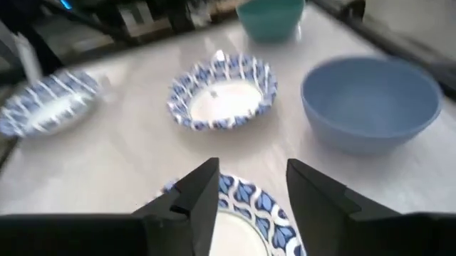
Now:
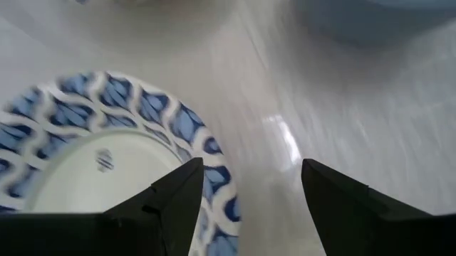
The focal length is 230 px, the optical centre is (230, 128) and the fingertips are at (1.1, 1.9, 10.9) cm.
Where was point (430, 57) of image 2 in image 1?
[414, 161]
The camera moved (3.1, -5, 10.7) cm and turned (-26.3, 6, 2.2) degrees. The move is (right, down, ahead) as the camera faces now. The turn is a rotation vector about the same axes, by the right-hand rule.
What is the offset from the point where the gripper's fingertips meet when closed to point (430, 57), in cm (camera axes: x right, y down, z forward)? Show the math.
In image 1: (414, 161)
Lens distortion: small
Without the rotation = (414, 161) rotated by (26.3, -6, -2.2) degrees = (384, 47)
Parallax in x = 384 - 430 = -46 px
Pixels from centre = 384 - 230 = 154 px
Depth = (focal length · move right - pixels from centre · move ahead) / parallax = (230 · 3.1 - 154 · 10.7) / (-46) = (713 - 1647.8) / (-46) = -934.8 / (-46) = 20.3 cm
Right of the camera ≈ 18.0 cm
Down from the camera ≈ -6.4 cm
Offset = (right, down, depth) - fingertips = (18.0, -6.4, 20.3) - (1.1, 1.9, 10.9) = (16.9, -8.3, 9.4) cm
Between the fingers? no
